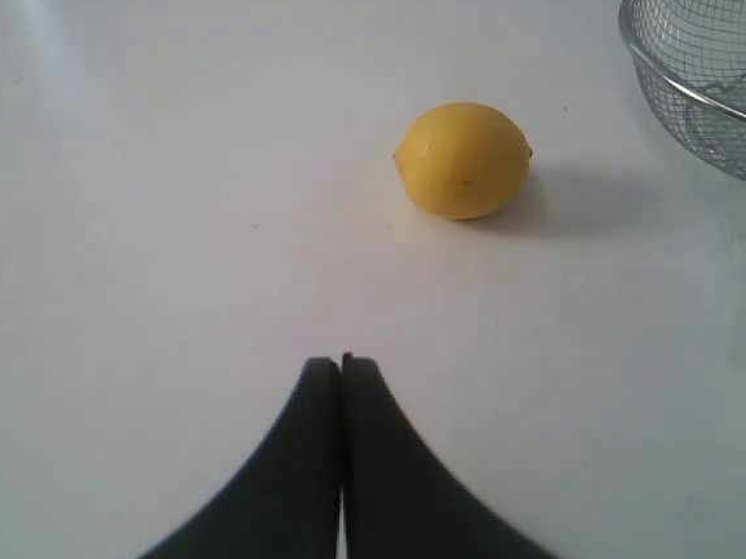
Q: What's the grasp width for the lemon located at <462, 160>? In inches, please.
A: roughly 2.3in
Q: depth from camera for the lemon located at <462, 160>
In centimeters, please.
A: roughly 28.1cm
